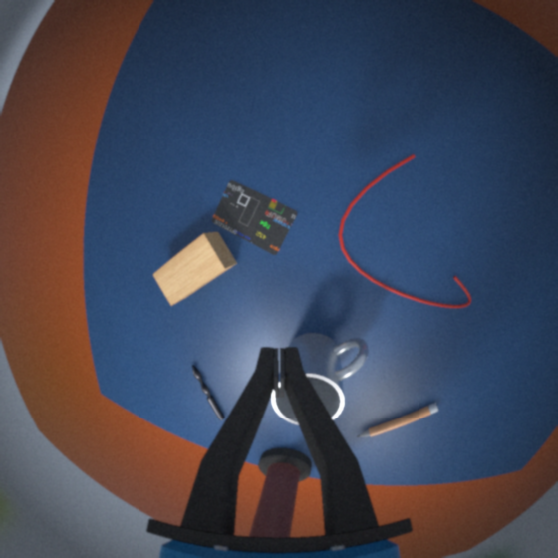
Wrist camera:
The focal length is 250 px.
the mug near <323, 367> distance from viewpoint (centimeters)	21
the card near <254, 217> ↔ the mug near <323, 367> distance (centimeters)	17
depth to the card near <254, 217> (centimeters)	26
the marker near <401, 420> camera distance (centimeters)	28
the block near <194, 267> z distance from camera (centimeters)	25
